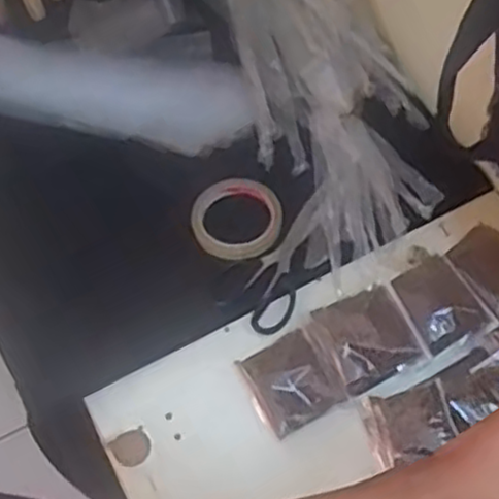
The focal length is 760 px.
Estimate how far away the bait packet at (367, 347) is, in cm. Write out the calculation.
Edge pixels: (345, 298), (383, 381)
True span ~ 8.9 cm
Span in the image = sqrt((383 - 345)**2 + (381 - 298)**2) = 91 px
Depth = focal length * true span / span in the image = 760 * 8.9 / 91 = 74.3 cm
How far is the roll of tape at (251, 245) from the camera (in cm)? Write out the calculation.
Edge pixels: (190, 219), (282, 219)
True span ~ 9.9 cm
Span in the image = 282 - 190 = 92 px
Depth = focal length * true span / span in the image = 760 * 9.9 / 92 = 81.8 cm
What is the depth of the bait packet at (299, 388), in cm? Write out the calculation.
Edge pixels: (257, 407), (339, 360)
True span ~ 9.0 cm
Span in the image = sqrt((339 - 257)**2 + (407 - 360)**2) = 95 px
Depth = focal length * true span / span in the image = 760 * 9.0 / 95 = 72.0 cm
